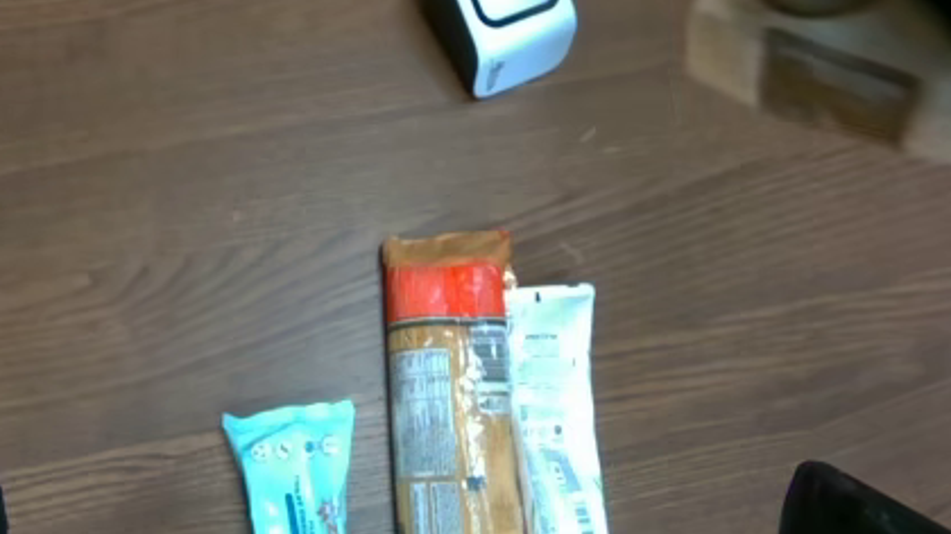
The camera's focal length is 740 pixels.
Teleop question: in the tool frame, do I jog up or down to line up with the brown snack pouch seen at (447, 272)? Down
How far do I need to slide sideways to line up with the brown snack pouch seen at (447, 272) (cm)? Right by 4.5 cm
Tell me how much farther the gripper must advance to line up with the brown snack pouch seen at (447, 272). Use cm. ~37.4 cm
